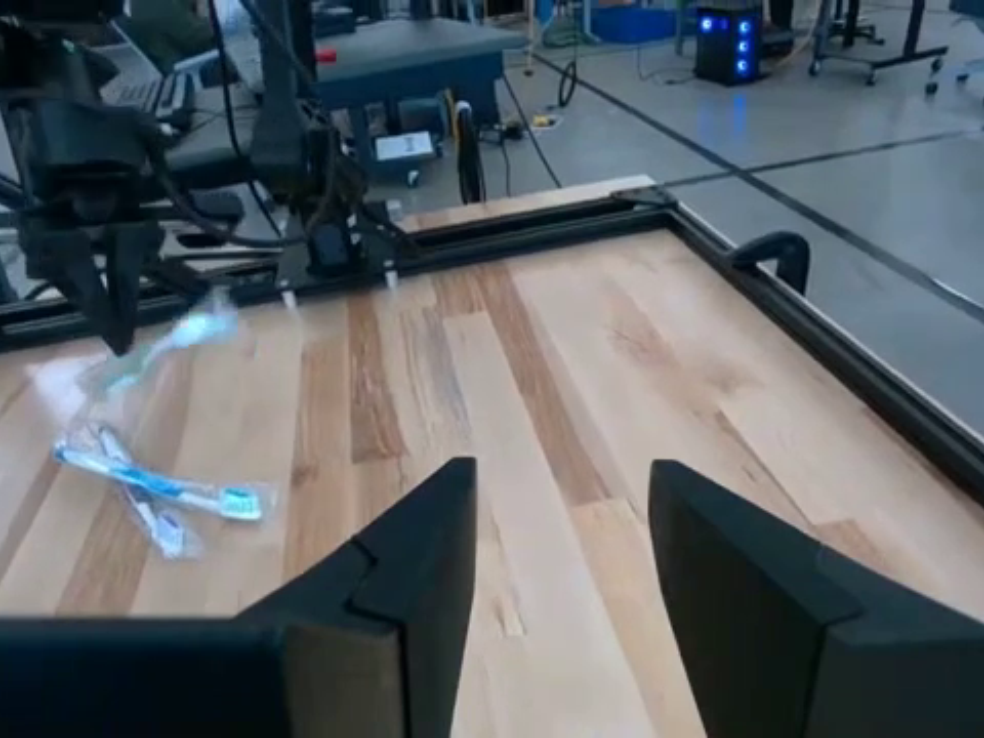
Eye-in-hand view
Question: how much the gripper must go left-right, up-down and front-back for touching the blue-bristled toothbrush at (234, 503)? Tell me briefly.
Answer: Estimate: 185 mm left, 178 mm down and 279 mm forward.

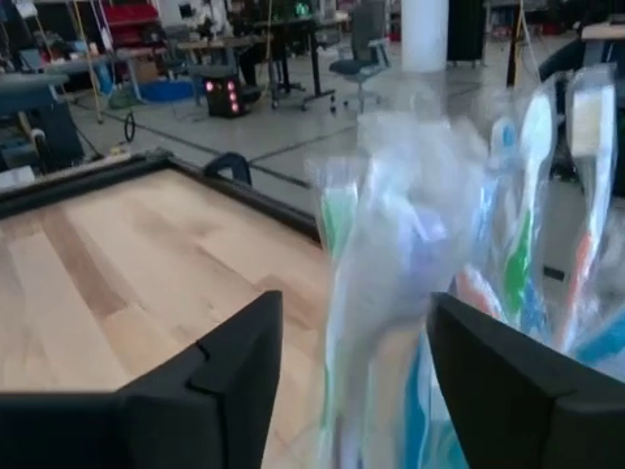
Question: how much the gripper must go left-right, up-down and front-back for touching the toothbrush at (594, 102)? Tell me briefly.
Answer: Estimate: 116 mm right, 46 mm up and 104 mm forward.

